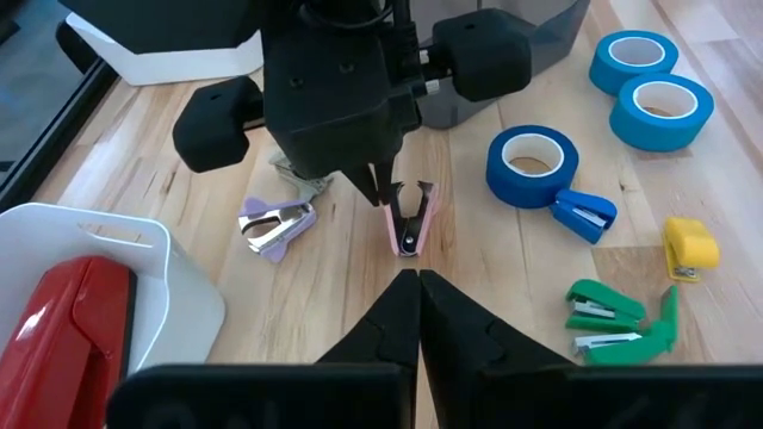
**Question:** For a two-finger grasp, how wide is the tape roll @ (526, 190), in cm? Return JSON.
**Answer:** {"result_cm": 6.0}

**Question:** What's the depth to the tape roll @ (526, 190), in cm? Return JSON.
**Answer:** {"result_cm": 26.6}

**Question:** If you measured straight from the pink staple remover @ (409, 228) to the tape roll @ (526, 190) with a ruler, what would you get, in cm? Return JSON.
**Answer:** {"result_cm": 8.5}

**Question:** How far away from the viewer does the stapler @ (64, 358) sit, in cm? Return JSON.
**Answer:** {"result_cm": 21.8}

